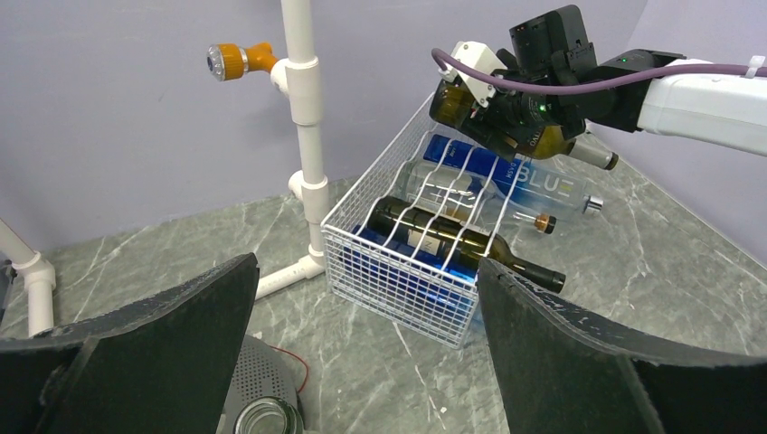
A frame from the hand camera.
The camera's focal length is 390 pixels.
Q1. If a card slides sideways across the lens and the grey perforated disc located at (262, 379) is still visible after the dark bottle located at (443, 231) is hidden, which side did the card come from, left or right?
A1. right

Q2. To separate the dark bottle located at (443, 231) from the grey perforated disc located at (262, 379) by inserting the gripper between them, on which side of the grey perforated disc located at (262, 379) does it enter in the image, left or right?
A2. right

